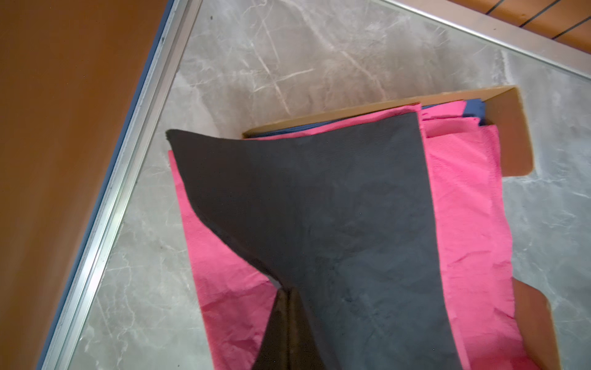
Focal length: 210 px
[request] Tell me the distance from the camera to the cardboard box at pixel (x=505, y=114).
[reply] 15.7 cm
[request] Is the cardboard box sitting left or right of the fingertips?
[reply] right
